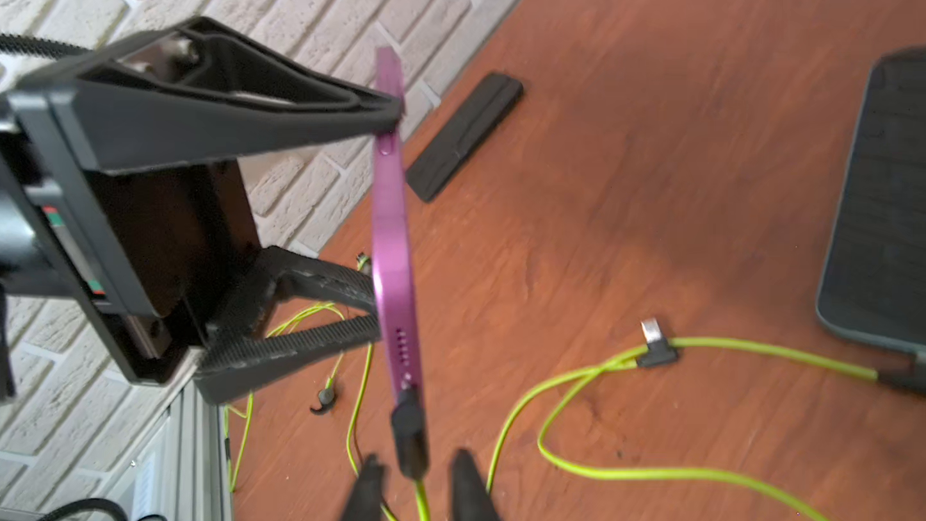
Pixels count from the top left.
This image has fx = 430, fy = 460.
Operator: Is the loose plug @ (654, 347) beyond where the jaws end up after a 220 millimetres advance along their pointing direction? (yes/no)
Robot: No
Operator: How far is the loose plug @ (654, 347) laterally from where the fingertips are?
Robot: 117 millimetres to the right
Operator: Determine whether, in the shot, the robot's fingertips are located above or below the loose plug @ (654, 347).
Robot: Below
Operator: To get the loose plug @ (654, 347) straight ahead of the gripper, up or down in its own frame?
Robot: Down
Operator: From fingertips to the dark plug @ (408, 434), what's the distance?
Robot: 9 millimetres
